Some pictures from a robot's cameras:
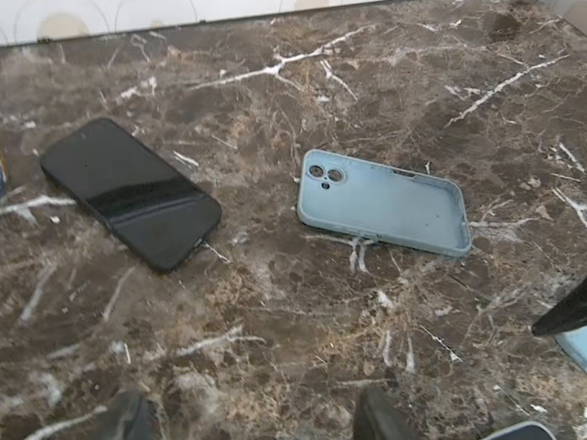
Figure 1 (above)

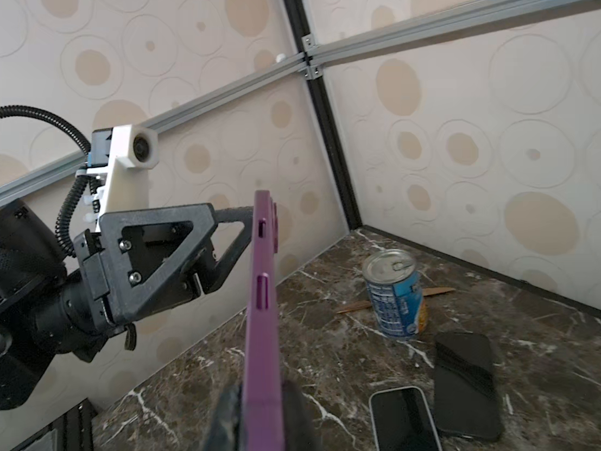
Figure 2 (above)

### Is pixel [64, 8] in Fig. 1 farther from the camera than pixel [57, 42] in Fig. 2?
No.

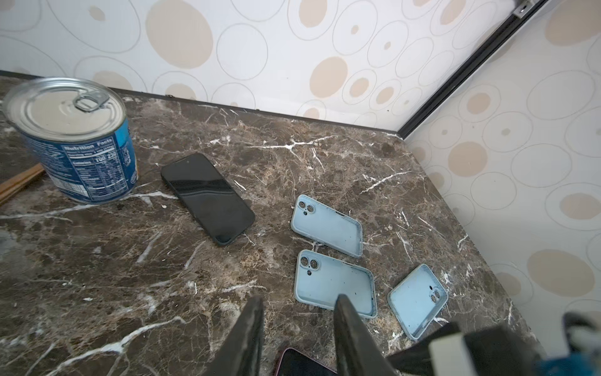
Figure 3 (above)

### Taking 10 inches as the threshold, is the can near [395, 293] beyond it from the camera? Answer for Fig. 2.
Yes.

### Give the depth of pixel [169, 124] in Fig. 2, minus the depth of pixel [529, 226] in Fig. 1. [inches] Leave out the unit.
9.9

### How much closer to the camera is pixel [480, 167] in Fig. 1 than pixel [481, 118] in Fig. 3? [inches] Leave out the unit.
6.8

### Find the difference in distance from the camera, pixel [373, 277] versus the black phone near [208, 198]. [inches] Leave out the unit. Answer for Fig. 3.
2.6

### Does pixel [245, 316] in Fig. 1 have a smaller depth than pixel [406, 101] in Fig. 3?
Yes.

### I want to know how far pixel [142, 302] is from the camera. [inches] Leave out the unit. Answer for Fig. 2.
8.7

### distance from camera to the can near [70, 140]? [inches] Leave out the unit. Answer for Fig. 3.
7.6

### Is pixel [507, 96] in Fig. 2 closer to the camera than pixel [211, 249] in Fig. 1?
No.

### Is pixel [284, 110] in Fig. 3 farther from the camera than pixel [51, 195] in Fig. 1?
Yes.

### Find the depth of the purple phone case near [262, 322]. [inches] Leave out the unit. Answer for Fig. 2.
3.6

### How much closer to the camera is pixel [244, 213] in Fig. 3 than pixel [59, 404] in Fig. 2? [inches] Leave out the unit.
14.1

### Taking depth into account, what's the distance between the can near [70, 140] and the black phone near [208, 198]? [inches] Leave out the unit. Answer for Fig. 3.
6.4

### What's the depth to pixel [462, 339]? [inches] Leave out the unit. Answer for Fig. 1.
13.9

